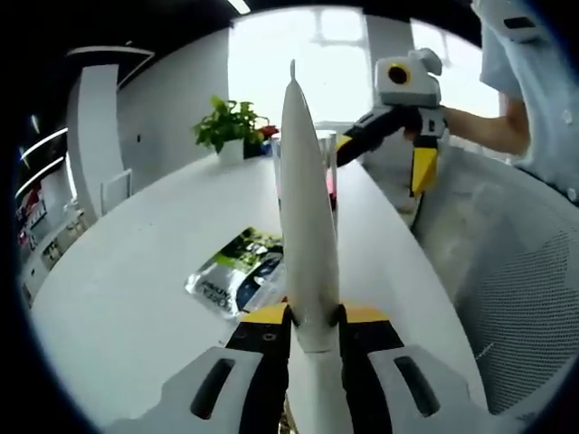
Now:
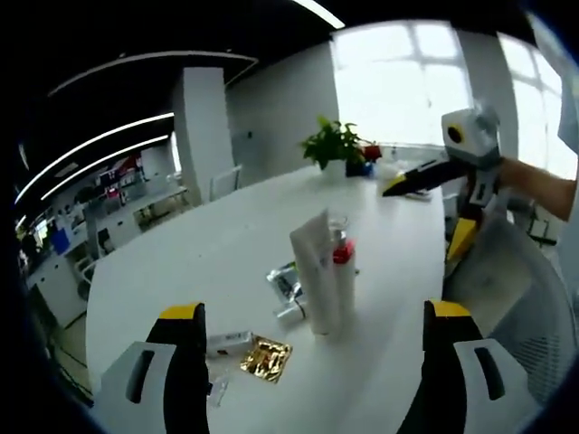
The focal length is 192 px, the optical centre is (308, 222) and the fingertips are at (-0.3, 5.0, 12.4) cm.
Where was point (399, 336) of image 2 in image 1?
[400, 287]
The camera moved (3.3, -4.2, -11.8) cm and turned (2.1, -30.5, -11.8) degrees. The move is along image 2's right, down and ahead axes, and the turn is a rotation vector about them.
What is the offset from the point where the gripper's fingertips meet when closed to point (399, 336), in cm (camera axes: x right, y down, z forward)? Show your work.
In image 1: (400, 287)
Lens distortion: noticeable, but triangulation still works here
With the camera's turn undone = (400, 287) rotated by (-2.1, 30.5, 11.8) degrees = (564, 378)
Disparity in x = 564 - 399 = 165 px
Pixels from centre = 564 - 308 = 256 px
Depth = (focal length * move right - pixels from centre * move ahead) / disparity = (192 * 3.3 - 256 * (-11.8)) / 165 = (633.6 - (-3020.8)) / 165 = 3654.4 / 165 = 22.1 cm
Right of the camera ~ 13.3 cm
Down from the camera ~ 16.8 cm
Offset = (right, down, depth) - fingertips = (13.3, 16.8, 22.1) - (-0.3, 5.0, 12.4) = (13.6, 11.8, 9.7) cm
If I closed now, would that point be between the fingertips? no
